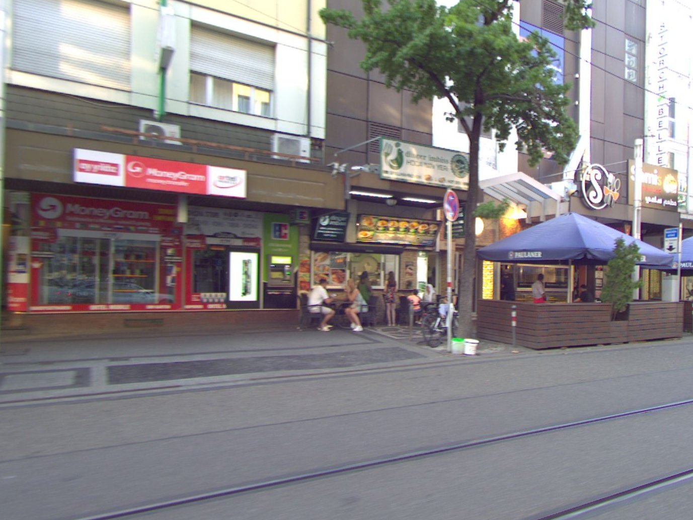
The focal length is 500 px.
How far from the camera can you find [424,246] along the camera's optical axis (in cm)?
1560

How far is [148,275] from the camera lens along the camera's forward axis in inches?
486

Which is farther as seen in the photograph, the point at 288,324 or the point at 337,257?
the point at 337,257

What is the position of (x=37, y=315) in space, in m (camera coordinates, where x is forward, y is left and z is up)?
(11.32, 6.56, -1.15)

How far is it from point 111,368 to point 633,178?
15409 mm

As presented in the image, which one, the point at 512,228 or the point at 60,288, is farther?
the point at 512,228

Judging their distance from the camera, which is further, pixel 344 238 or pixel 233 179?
pixel 344 238

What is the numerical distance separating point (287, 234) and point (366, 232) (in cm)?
227

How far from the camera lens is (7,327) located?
11.0m

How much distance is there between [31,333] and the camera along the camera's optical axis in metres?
10.7

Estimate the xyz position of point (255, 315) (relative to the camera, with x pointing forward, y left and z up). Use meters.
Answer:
(13.30, 2.36, -1.40)

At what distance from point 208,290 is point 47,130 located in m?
6.99

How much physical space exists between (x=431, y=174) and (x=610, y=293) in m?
5.36

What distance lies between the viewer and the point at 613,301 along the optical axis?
11.7 meters

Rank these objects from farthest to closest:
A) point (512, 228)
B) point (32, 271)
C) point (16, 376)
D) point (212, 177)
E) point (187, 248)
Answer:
point (512, 228), point (187, 248), point (32, 271), point (212, 177), point (16, 376)

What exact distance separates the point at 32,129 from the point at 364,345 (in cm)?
703

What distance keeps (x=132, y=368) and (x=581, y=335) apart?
32.1ft

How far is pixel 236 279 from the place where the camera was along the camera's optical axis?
13.1m

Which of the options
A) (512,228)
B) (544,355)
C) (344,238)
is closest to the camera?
(544,355)

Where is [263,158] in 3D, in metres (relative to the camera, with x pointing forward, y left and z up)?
(11.28, 1.79, 2.15)

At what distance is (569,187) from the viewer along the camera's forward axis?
55.0 ft

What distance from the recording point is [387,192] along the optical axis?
13.1 m

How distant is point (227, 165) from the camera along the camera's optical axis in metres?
10.4
